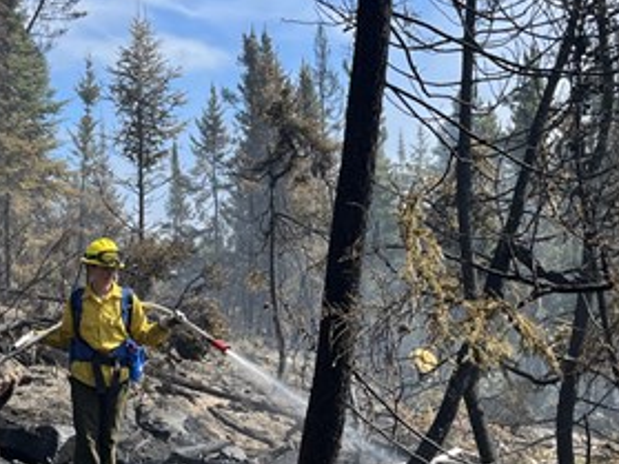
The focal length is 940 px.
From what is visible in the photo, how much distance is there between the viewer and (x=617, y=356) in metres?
4.64

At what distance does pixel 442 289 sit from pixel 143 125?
1281 inches

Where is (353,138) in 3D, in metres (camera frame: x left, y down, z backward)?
(-0.26, -0.55, -5.58)

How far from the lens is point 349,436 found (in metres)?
15.0

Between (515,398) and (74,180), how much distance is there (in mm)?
47260

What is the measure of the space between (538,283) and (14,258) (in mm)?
38397

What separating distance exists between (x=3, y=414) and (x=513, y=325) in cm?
876

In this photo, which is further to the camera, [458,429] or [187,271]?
[187,271]

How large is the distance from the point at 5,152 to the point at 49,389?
30.1 metres

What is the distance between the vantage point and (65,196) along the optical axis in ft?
151

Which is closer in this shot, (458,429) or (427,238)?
(427,238)

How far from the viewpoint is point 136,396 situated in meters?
15.6

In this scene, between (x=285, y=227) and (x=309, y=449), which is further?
(x=285, y=227)

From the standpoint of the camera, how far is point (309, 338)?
6.92 metres

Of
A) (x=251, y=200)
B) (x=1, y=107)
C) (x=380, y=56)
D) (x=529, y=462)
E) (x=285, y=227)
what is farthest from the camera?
(x=251, y=200)

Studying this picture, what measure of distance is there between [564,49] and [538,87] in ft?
3.04

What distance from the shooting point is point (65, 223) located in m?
51.6

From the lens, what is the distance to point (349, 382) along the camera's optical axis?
5.58 metres

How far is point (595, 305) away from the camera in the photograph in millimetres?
8421

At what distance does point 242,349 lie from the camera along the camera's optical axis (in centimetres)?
3799

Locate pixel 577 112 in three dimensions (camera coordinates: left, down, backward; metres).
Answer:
(-2.34, -1.04, -8.25)

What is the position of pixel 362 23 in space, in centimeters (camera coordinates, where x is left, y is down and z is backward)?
(-30, -119, -544)

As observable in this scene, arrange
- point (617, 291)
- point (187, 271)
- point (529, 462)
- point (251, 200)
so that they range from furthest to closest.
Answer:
point (187, 271) → point (251, 200) → point (529, 462) → point (617, 291)
